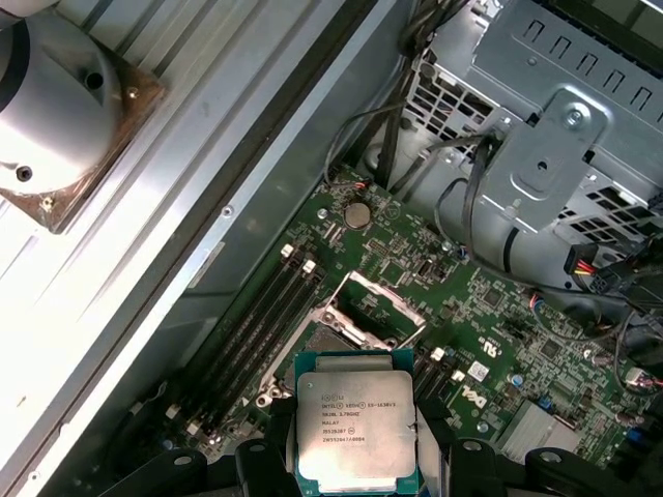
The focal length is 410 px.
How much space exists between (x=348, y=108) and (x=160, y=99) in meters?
0.182

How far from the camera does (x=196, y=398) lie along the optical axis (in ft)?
1.040

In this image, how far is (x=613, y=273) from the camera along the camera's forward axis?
0.765 feet

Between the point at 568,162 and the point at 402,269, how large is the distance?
0.443 feet

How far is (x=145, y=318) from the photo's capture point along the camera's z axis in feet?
0.568

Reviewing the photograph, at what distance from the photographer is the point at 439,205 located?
1.070 ft

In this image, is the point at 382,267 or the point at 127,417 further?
the point at 382,267

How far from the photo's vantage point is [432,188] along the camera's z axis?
341 millimetres

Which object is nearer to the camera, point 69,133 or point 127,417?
point 127,417

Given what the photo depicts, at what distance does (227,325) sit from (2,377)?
20.1 centimetres

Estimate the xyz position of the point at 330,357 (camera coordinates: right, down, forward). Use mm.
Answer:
(0, 41, 162)

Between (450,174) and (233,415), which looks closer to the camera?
(233,415)

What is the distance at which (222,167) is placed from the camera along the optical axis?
180 millimetres

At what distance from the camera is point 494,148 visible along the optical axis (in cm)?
26.6

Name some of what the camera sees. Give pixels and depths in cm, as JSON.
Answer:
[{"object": "metal drive cage", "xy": [559, 156], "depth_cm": 24.3}, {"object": "cpu cover", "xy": [375, 308], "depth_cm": 32.0}]

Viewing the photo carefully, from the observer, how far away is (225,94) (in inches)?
13.86

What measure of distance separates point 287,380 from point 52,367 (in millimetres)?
203

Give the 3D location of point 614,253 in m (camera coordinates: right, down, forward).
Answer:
(0.205, 0.000, 0.293)
